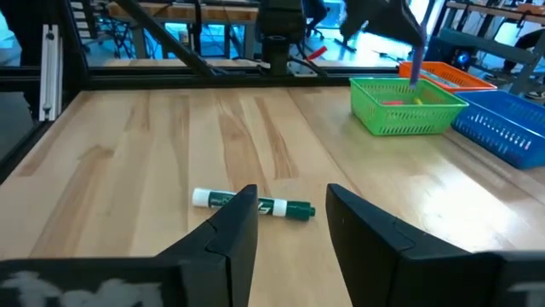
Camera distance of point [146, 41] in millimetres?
1396 mm

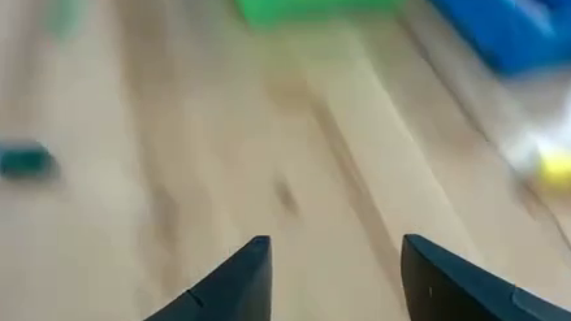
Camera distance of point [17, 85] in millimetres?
283 mm

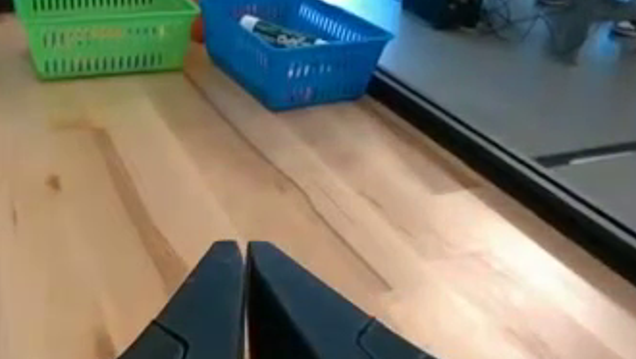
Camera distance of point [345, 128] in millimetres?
493 mm

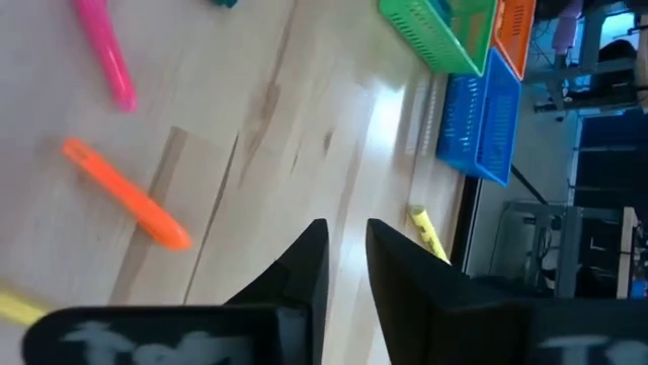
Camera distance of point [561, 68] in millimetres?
2844 mm

